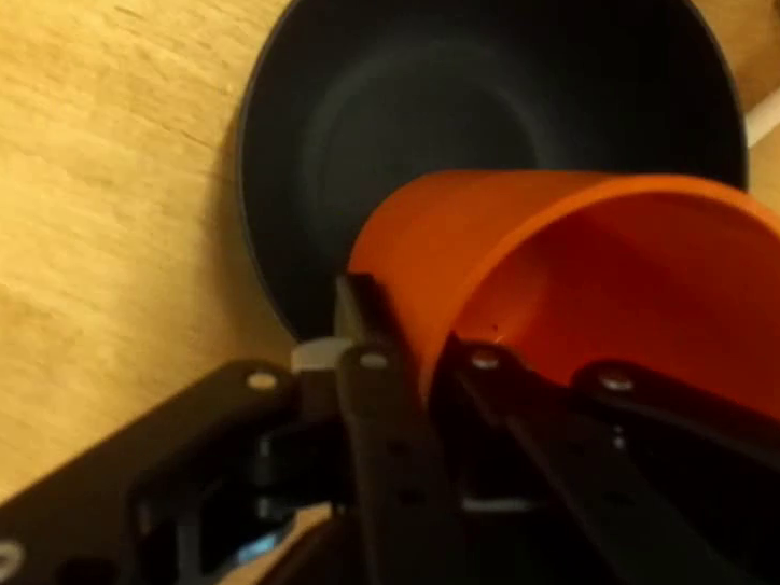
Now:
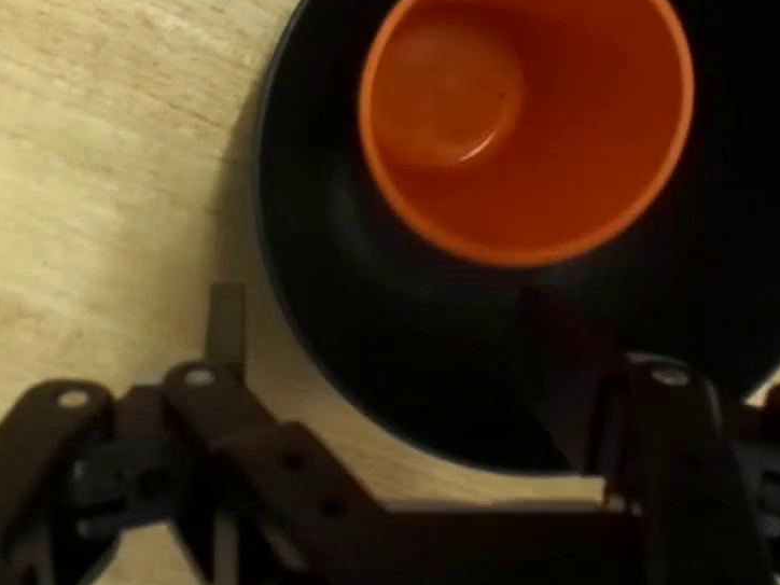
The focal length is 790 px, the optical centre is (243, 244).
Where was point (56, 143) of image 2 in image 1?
[65, 159]
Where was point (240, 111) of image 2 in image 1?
[224, 132]
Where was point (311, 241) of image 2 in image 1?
[289, 239]
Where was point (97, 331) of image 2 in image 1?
[96, 328]
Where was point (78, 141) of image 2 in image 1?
[84, 157]
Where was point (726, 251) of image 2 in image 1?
hidden
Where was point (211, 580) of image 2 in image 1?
on the gripper
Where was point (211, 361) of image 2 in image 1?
on the gripper
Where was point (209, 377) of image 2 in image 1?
on the gripper
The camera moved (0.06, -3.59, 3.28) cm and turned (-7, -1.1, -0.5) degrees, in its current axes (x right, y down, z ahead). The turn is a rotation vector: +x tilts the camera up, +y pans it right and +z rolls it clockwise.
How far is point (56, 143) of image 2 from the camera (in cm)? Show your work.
Same point in image 1: (65, 159)
Lens distortion: small
With the camera's turn undone = (65, 159) rotated by (7, 1.1, 0.5) degrees = (79, 59)
Disparity in y = 59 - 143 = -84 px
Pixels from centre = 59 - 244 = -185 px
Depth = (focal length × move down - pixels from centre × move ahead) / disparity = (790 × (-3.59) - (-185) × 3.28) / (-84) = (-2836.1 - (-606.8)) / (-84) = -2229.3 / (-84) = 26.5 cm
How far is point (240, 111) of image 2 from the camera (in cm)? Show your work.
Same point in image 1: (224, 132)
Lens distortion: small
With the camera's turn undone = (224, 132) rotated by (7, 1.1, 0.5) degrees = (240, 31)
Disparity in y = 31 - 111 = -80 px
Pixels from centre = 31 - 244 = -213 px
Depth = (focal length × move down - pixels from centre × move ahead) / disparity = (790 × (-3.59) - (-213) × 3.28) / (-80) = (-2836.1 - (-698.64)) / (-80) = -2137.46 / (-80) = 26.7 cm
